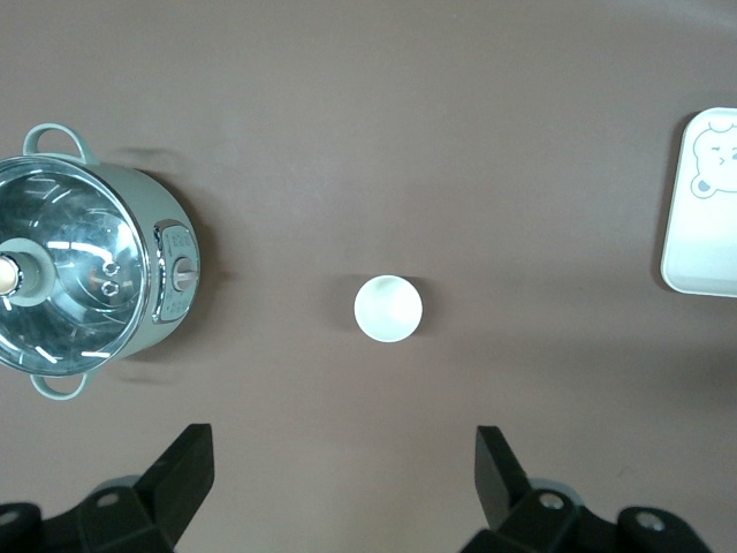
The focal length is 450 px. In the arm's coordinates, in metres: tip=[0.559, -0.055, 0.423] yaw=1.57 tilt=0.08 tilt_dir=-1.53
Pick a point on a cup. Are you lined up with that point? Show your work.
Cup: at (387, 308)
Going straight down, the gripper lands at: (387, 307)
Error right in the picture ~ -0.001 m
Error up in the picture ~ 0.000 m
Picture right, in the arm's axes = (cos(yaw), sin(yaw)) = (cos(1.57), sin(1.57)) = (0.001, 1.000)
Picture up, in the arm's axes = (-sin(yaw), cos(yaw)) = (-1.000, 0.001)
Move = error right * picture right + error up * picture up = -0.001 * (0.001, 1.000) + 0.000 * (-1.000, 0.001) = (0.000, -0.001) m
Target = tip + move = (0.559, -0.055) + (0.000, -0.001) = (0.559, -0.056) m
Distance to move = sqrt(0.000**2 + (-0.001)**2) = 0.001 m
Lined up (within 0.02 m)? 0.001 < 0.02, so yes
